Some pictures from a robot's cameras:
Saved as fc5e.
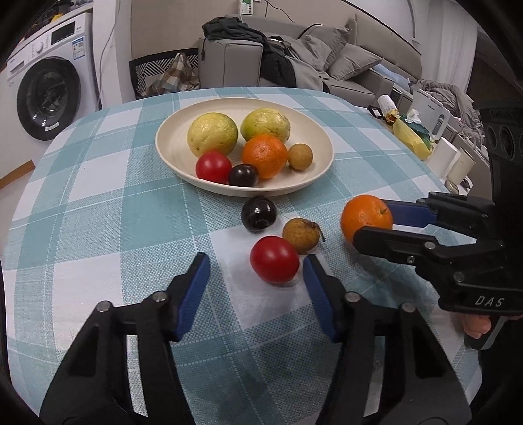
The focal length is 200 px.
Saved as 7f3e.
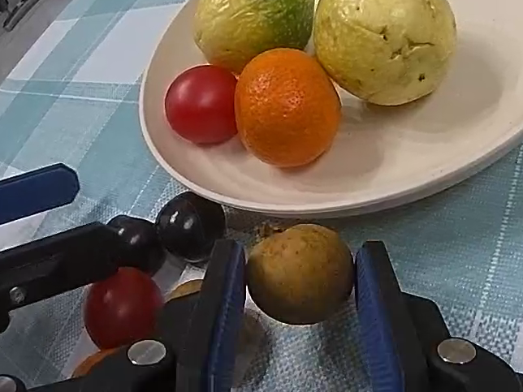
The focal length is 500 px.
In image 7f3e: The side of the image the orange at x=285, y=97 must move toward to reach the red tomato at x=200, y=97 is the left.
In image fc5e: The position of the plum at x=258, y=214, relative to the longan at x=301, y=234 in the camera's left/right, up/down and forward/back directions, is 2.9 cm to the left, 1.3 cm up and 0.9 cm forward.
